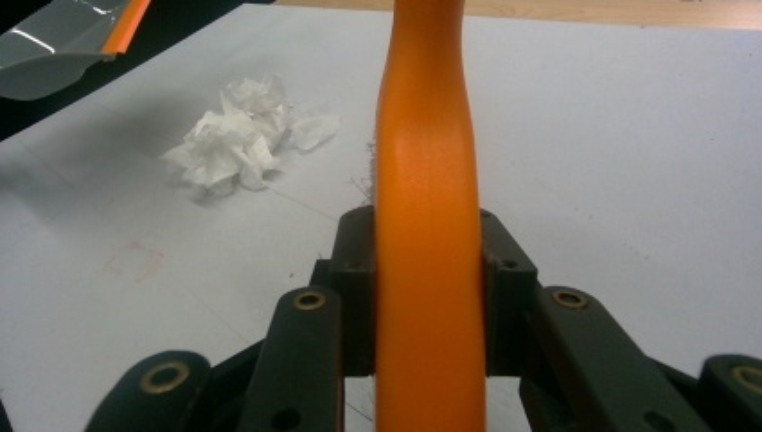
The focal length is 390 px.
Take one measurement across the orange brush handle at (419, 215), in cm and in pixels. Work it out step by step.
Actual size ~ 2.2 cm
Endpoints: (378, 215), (478, 215)
Apparent size = 478 - 378 = 100 px
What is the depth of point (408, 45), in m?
0.096
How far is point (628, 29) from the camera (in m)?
0.340
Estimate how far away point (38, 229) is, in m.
0.336
